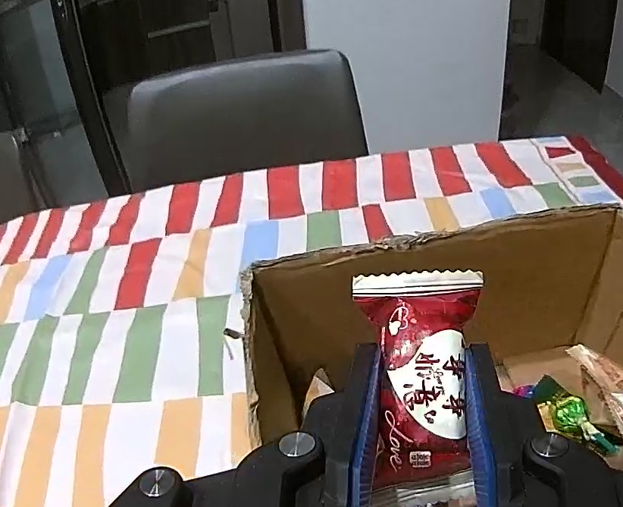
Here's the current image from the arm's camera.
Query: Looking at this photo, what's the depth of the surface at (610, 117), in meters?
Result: Somewhere near 2.070 m.
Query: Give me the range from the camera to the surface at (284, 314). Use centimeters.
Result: Looks like 26.7 cm.
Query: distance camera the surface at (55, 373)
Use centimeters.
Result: That's 40.2 cm.
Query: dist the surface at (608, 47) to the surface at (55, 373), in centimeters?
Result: The distance is about 291.8 cm.
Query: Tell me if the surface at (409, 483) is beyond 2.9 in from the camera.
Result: yes
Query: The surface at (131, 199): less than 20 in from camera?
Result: no
